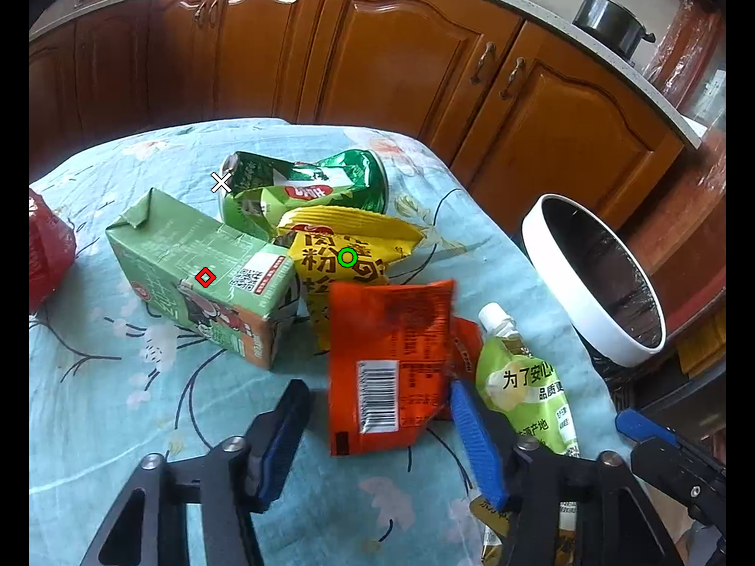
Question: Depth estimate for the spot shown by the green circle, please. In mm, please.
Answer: 108 mm

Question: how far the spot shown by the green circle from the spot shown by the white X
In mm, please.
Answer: 75 mm

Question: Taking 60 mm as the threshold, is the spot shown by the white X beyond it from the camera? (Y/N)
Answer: Y

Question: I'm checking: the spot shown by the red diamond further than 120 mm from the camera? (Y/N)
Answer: N

